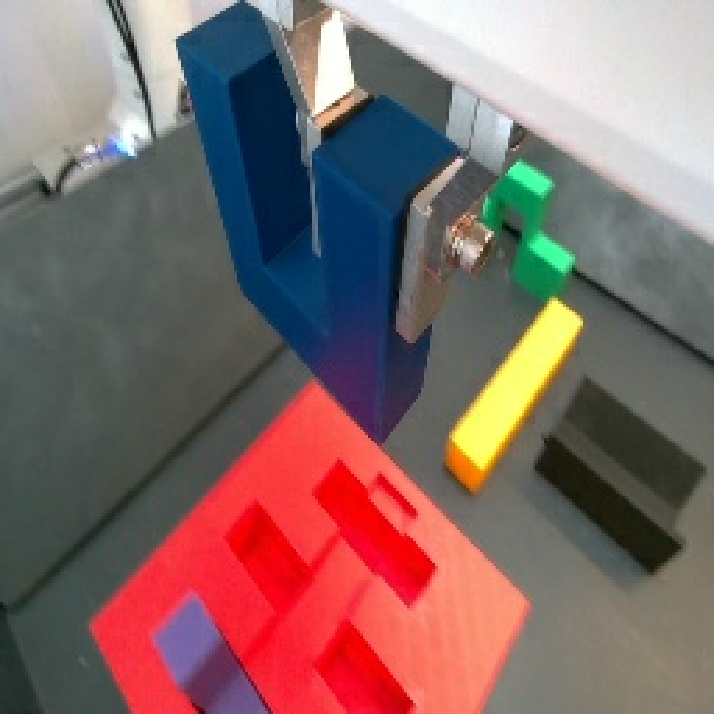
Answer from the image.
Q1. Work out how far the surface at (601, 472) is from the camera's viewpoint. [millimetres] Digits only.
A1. 380

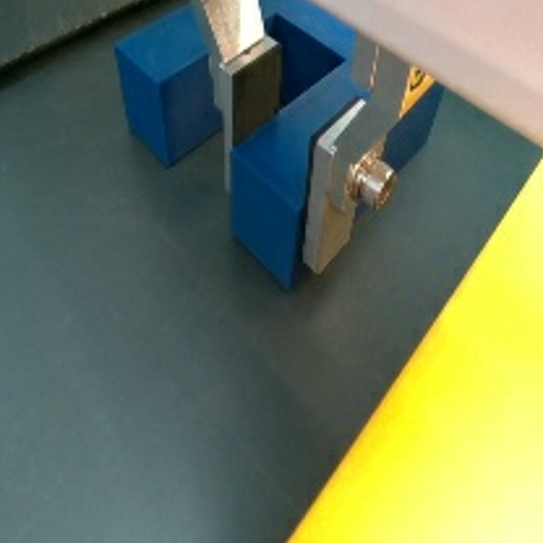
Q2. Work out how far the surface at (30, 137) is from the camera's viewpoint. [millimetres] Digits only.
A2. 180

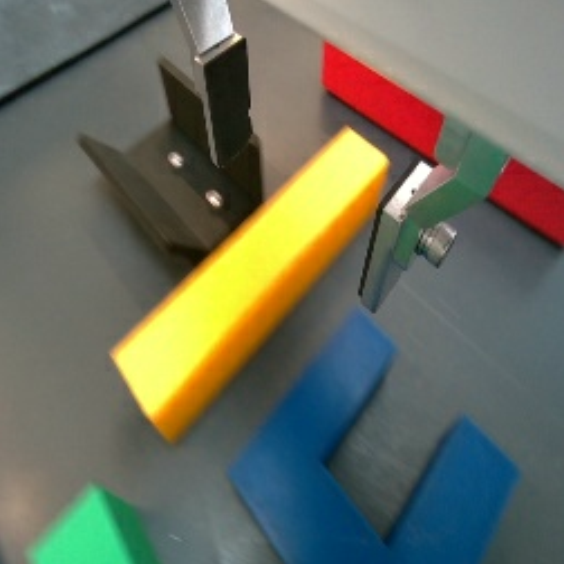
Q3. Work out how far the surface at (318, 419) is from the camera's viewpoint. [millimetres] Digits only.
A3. 177

